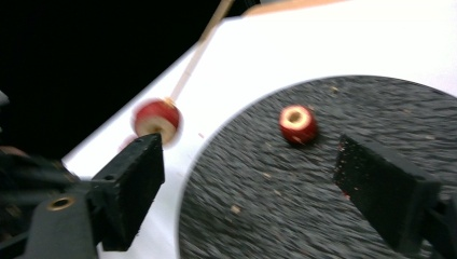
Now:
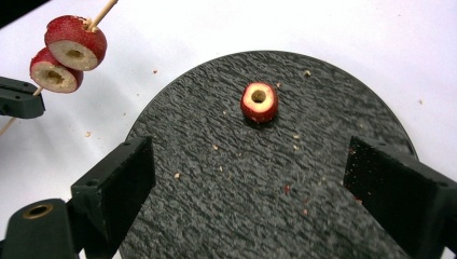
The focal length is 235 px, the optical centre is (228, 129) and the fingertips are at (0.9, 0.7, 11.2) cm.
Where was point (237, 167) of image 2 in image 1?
[287, 187]
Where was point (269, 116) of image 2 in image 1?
[310, 131]
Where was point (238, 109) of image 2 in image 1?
[282, 134]
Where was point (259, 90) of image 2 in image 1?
[295, 113]
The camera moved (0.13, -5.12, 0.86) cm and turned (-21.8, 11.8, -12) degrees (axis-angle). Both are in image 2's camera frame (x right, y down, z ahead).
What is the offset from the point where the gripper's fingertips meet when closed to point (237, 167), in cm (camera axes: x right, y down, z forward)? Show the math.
Same point in image 1: (287, 187)
Lens distortion: small
Corrected for the turn = (287, 187) rotated by (21.8, -11.8, 12) degrees = (233, 102)
Parallax in y = 102 − 167 = -65 px
Pixels from centre = 102 − 129 = -27 px
Depth = (focal length × move down − pixels from centre × move ahead) / parallax = (235 × (-5.12) − (-27) × 0.86) / (-65) = (-1203.2 − (-23.22)) / (-65) = -1179.98 / (-65) = 18.2 cm
Right of the camera = (x − centre x) × depth / focal length = (237 − 228) × 18.2 / 235 = 0.7 cm
Down from the camera = (y − centre y) × depth / focal length = (167 − 129) × 18.2 / 235 = 2.9 cm
From the fingertips = (right, down, depth) − fingertips = (0.7, 2.9, 18.2) − (0.9, 0.7, 11.2) = (-0.2, 2.2, 7.0) cm
Would closing now pinch that exact spot? no
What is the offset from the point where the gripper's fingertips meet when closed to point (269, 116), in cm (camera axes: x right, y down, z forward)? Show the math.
Same point in image 1: (310, 131)
Lens distortion: small
Corrected for the turn = (310, 131) rotated by (21.8, -11.8, 12) degrees = (269, 53)
Parallax in y = 53 − 116 = -63 px
Pixels from centre = 53 − 129 = -76 px
Depth = (focal length × move down − pixels from centre × move ahead) / parallax = (235 × (-5.12) − (-76) × 0.86) / (-63) = (-1203.2 − (-65.36)) / (-63) = -1137.84 / (-63) = 18.1 cm
Right of the camera = (x − centre x) × depth / focal length = (269 − 228) × 18.1 / 235 = 3.2 cm
Down from the camera = (y − centre y) × depth / focal length = (116 − 129) × 18.1 / 235 = -1.0 cm
From the fingertips = (right, down, depth) − fingertips = (3.2, -1.0, 18.1) − (0.9, 0.7, 11.2) = (2.3, -1.7, 6.9) cm
Would closing now pinch that exact spot? no
